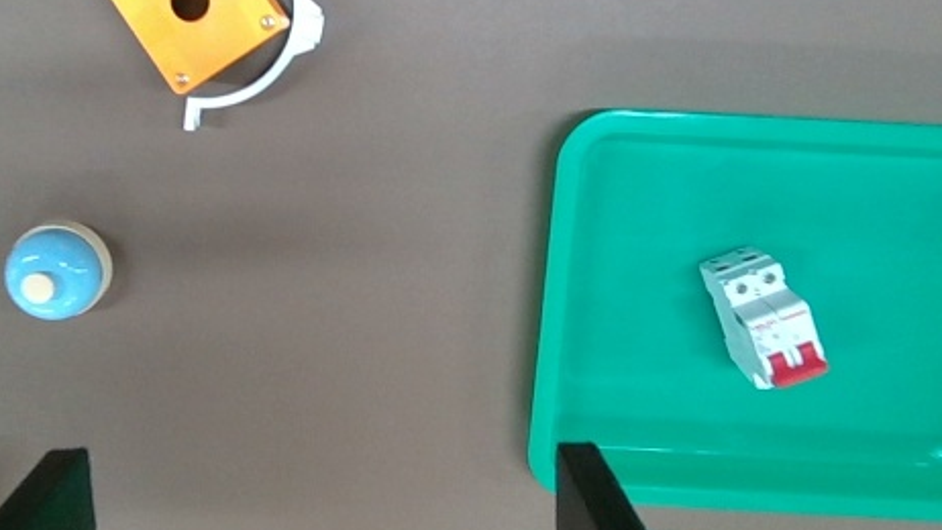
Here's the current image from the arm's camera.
Checking: how far is the tray seen at (576, 292) from my camera right now? [m]
Answer:
0.52 metres
What is the maximum extent of the breaker seen at (765, 316)? [m]
Answer:
0.09 metres
Checking: how far is the breaker seen at (765, 316) from my camera right now? [m]
Answer:
0.45 metres
